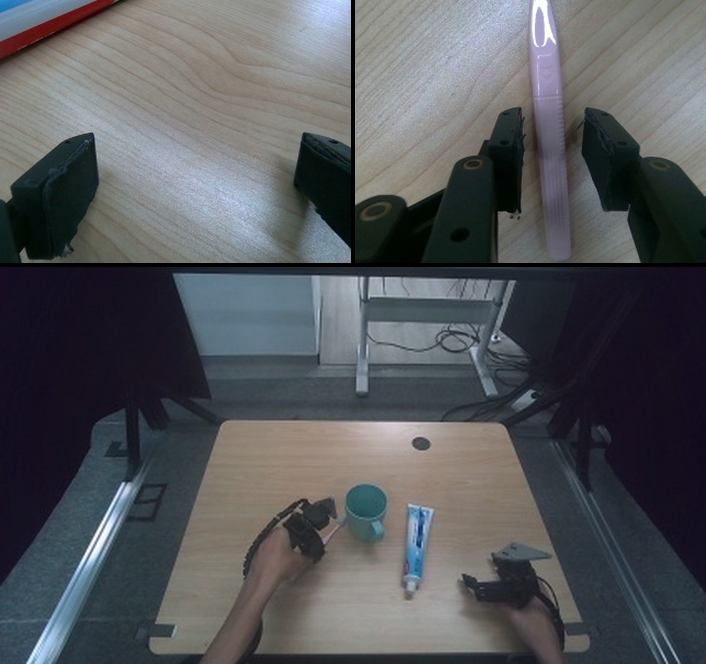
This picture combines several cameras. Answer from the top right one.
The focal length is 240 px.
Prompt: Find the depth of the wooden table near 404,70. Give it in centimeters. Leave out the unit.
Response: 10.6

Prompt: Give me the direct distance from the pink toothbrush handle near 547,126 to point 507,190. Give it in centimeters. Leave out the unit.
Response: 3.9

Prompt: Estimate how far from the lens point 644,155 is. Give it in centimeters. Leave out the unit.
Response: 11.7

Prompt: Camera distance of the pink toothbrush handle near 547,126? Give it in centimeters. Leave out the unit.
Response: 10.7

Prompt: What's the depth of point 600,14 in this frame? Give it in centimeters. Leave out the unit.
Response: 10.1

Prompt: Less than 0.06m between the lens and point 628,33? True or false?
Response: False

